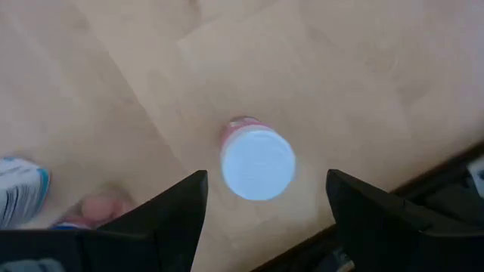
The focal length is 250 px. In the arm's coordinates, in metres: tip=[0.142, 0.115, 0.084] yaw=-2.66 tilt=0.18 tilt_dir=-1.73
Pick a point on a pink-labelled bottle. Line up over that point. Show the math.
Pink-labelled bottle: at (256, 160)
Where the gripper would land: (258, 164)
Offset right in the picture ~ -0.001 m
Offset up in the picture ~ 0.002 m
Picture right, in the arm's axes = (cos(yaw), sin(yaw)) = (cos(-2.66), sin(-2.66)) = (-0.886, -0.463)
Picture up, in the arm's axes = (-sin(yaw), cos(yaw)) = (0.463, -0.886)
Move = offset right * picture right + offset up * picture up = -0.001 * (-0.886, -0.463) + 0.002 * (0.463, -0.886) = (0.002, -0.001) m
Target = tip + move = (0.142, 0.115) + (0.002, -0.001) = (0.144, 0.114) m
Distance to move = sqrt(0.002**2 + (-0.001)**2) = 0.002 m
Already lined up (within 0.02 m)? 0.002 < 0.02, so yes
